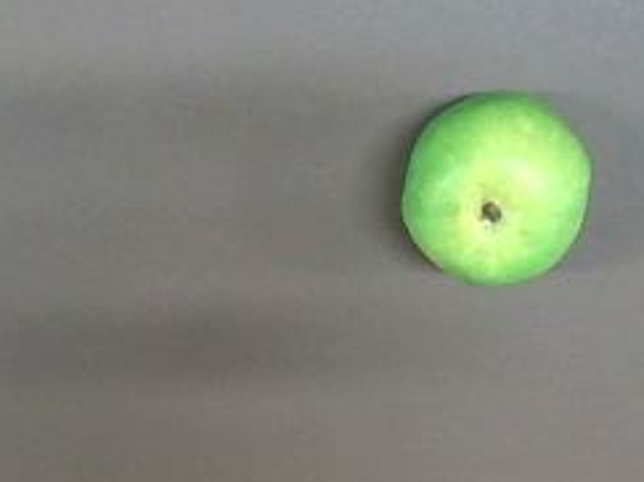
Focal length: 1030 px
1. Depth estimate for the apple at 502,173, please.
About 40.8 cm.
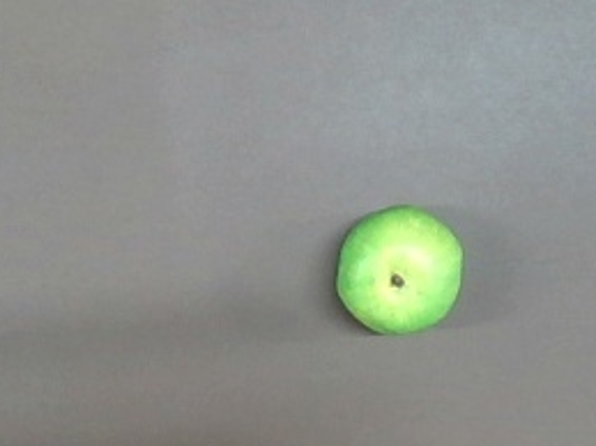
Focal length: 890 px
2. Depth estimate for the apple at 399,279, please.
About 53.2 cm.
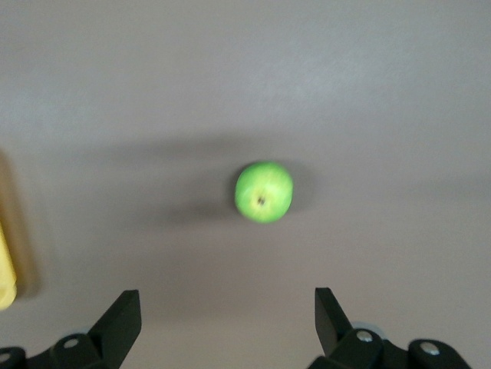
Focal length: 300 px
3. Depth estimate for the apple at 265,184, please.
About 37.6 cm.
